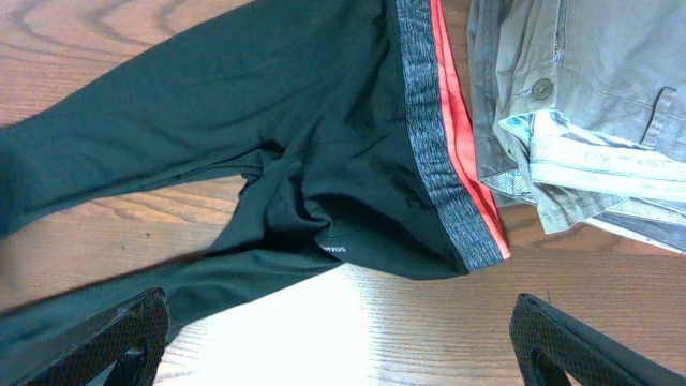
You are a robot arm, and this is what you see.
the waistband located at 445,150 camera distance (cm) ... 37.0
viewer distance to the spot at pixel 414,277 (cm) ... 37.4
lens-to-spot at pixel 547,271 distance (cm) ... 36.6
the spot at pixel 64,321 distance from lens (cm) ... 44.8
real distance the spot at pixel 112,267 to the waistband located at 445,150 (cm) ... 43.0
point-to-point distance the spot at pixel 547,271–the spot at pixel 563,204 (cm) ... 9.0
